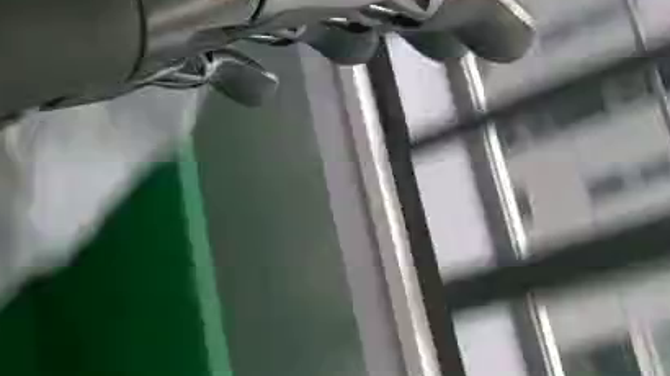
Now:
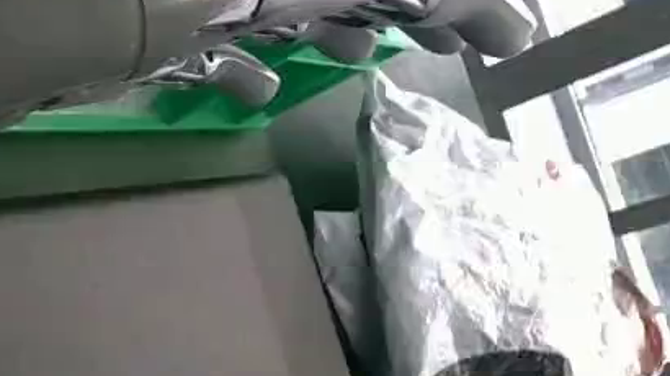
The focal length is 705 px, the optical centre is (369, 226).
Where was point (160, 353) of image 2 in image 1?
out of view
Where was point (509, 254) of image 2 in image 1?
out of view
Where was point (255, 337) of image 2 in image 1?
out of view
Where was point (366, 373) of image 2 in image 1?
out of view
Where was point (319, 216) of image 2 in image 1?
out of view
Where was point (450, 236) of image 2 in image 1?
out of view
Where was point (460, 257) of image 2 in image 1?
out of view
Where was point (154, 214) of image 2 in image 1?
out of view
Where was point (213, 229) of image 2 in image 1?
out of view
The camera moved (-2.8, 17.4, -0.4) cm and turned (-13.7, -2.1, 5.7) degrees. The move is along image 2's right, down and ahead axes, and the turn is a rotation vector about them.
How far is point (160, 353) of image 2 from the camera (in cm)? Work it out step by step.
Same point in image 1: out of view, so can't triangulate
Estimated depth ~ 24.7 cm
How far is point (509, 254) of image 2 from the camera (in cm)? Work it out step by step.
Same point in image 1: out of view, so can't triangulate
Estimated depth ~ 38.6 cm
